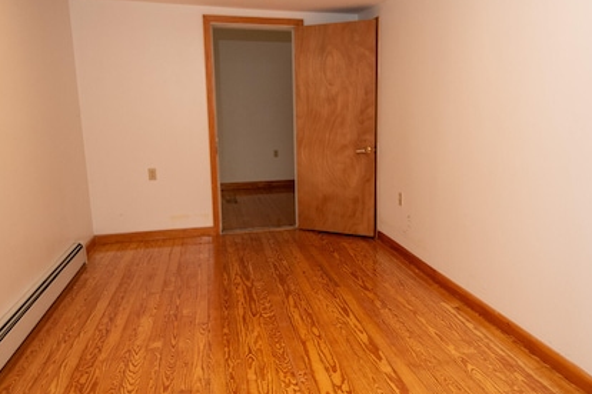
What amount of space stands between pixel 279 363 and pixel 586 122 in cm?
171

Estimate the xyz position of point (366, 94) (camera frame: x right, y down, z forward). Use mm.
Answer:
(632, -911, 3522)

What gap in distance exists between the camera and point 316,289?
9.00 feet

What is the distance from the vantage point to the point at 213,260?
3.30 metres

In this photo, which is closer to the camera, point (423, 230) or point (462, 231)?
point (462, 231)

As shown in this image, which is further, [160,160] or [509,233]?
[160,160]

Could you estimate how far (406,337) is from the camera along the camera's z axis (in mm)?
2158

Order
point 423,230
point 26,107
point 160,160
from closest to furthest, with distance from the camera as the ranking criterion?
1. point 26,107
2. point 423,230
3. point 160,160

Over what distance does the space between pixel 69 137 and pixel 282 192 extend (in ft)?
9.98

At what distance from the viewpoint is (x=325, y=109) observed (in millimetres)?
3639

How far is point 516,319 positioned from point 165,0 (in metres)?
3.39

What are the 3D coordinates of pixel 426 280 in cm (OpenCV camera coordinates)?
(91, 57, 283)

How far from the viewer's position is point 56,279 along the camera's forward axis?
264 cm

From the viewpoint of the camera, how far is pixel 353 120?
3.60 meters

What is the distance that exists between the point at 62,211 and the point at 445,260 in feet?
8.77

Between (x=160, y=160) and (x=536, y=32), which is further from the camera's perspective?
(x=160, y=160)

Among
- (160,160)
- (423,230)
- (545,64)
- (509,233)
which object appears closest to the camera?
(545,64)

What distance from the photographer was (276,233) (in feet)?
13.0

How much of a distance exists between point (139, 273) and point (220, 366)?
138 centimetres

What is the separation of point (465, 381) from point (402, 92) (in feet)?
6.75

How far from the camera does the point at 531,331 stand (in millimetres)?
2002

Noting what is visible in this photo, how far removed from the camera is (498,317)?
221cm

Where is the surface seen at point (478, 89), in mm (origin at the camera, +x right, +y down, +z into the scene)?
(1025, -608, 2199)
